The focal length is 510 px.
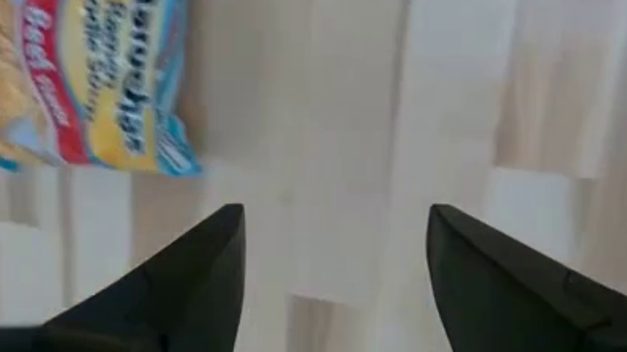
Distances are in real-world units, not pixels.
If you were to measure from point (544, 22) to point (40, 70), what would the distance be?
21.8cm

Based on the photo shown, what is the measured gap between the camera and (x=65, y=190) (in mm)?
275

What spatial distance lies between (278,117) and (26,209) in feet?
0.530

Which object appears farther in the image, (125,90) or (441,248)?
(125,90)

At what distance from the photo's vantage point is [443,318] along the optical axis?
0.098 meters

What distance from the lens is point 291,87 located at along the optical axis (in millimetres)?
237

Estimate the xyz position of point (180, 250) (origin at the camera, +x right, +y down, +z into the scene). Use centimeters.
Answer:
(-2.1, 1.2, 8.0)

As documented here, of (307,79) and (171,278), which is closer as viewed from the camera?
(171,278)

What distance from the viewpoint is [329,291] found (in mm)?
263

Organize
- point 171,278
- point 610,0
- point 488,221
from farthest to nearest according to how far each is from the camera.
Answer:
1. point 488,221
2. point 610,0
3. point 171,278

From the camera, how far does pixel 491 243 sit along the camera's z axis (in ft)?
0.283

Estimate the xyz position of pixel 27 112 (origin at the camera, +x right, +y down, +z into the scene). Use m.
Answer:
(-0.132, -0.029, 0.224)

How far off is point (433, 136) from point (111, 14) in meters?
0.150

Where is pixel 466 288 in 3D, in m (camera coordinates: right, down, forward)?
(0.025, 0.018, 0.087)

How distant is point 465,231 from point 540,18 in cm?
15.5

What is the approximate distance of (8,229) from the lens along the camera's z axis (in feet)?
0.953

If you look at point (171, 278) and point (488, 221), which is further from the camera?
point (488, 221)

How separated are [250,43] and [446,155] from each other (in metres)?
0.104

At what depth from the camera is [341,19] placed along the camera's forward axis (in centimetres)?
22.4

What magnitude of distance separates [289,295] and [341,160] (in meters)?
0.079

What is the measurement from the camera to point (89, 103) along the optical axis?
0.217 meters

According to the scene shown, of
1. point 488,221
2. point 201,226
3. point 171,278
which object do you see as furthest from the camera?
point 488,221

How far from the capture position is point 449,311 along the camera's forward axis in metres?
0.095
